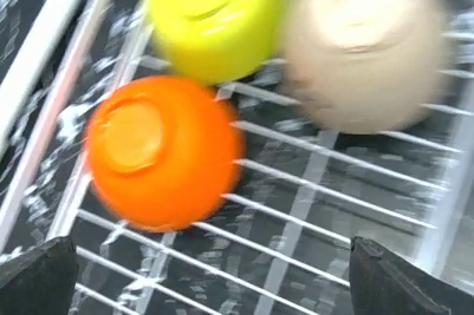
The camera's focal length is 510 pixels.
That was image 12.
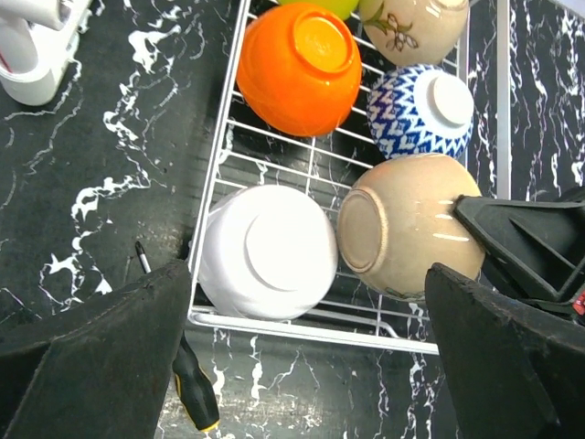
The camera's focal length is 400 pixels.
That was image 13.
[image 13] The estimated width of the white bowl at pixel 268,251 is 9.3 cm.
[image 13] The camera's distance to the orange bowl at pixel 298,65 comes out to 30.1 cm.
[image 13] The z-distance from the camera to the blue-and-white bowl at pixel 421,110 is 35.1 cm.
